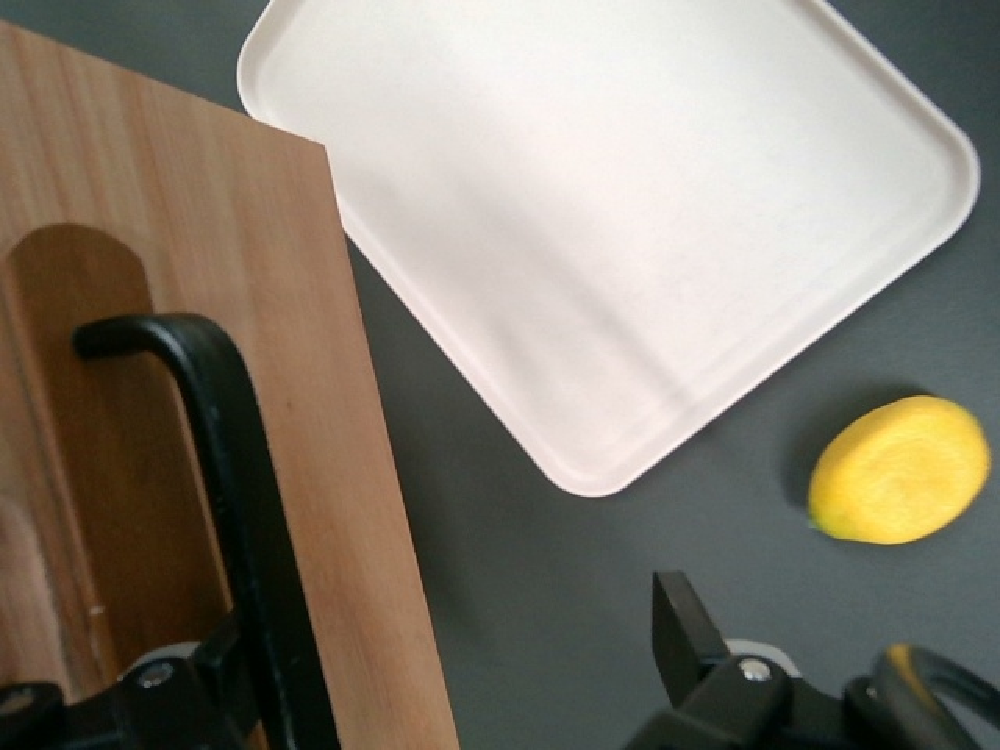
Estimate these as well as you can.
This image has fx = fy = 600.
the move, not forward, that aims the claw at the handle?
A) left: 4 centimetres / up: 5 centimetres B) right: 4 centimetres / up: 5 centimetres C) right: 4 centimetres / down: 5 centimetres D) left: 4 centimetres / down: 5 centimetres
A) left: 4 centimetres / up: 5 centimetres
Is the yellow fruit found on the right side of the jaws from the camera's view?
A) Yes B) No
A) Yes
